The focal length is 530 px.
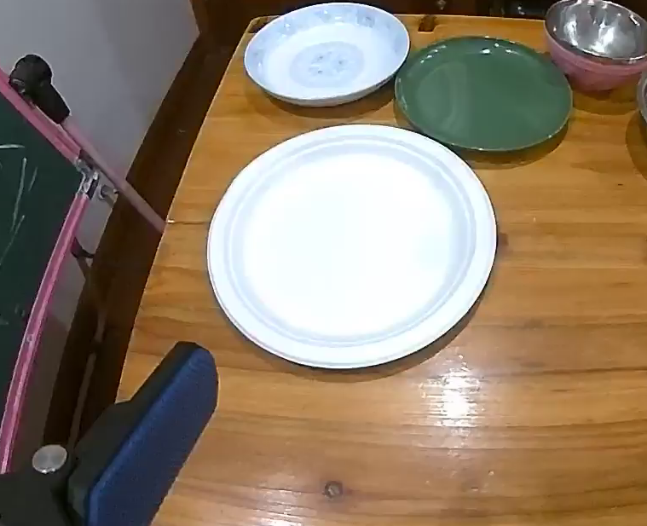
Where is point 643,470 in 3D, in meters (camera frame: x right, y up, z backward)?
(0.209, -0.151, -0.293)

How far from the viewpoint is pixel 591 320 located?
1.177ft

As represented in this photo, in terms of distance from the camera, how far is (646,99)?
1.370 ft

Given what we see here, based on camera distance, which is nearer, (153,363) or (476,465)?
(476,465)

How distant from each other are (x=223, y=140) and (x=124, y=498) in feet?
1.539

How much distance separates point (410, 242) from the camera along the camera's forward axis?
1.368 ft

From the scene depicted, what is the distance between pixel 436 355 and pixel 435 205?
130 mm

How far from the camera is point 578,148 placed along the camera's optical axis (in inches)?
17.59

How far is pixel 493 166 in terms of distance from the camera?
1.472 ft

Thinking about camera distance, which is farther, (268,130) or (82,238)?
(82,238)

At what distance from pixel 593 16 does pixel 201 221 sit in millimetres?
461

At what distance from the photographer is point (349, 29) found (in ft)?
1.867

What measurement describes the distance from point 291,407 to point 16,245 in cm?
44.1

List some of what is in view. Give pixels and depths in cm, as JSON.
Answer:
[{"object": "large round white plate", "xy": [351, 245], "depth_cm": 42.6}, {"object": "round dark green plate", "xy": [483, 93], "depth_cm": 49.1}, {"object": "glossy wooden desk", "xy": [520, 475], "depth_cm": 31.2}, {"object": "shiny steel bowl", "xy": [601, 31], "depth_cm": 47.0}]

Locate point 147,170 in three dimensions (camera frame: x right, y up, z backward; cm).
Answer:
(-50.9, 24.9, -143.0)

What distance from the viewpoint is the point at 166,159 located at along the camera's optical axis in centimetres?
146.6

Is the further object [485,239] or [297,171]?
[297,171]

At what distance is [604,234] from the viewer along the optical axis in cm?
39.4
